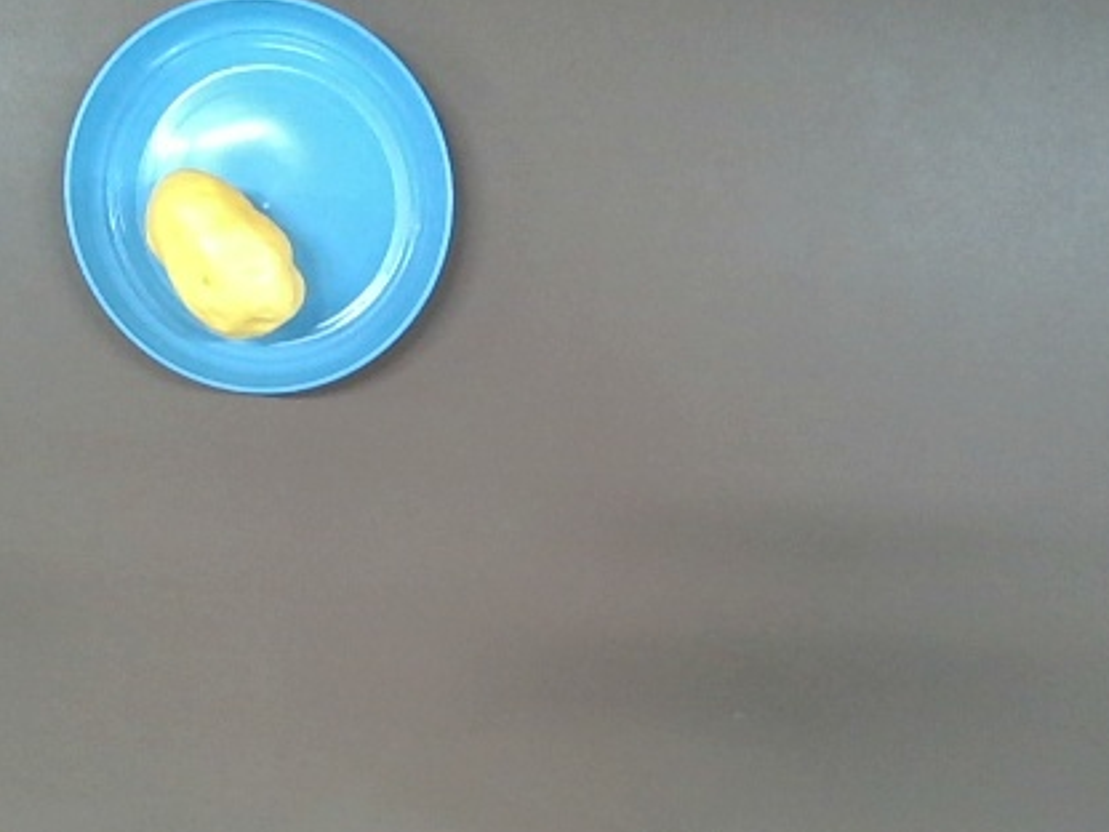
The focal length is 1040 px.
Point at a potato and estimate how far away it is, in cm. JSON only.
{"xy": [225, 254], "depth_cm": 50.6}
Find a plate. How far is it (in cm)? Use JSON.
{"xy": [358, 169], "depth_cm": 54.3}
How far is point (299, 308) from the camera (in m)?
0.529
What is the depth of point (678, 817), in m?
0.633
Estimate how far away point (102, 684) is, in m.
0.612
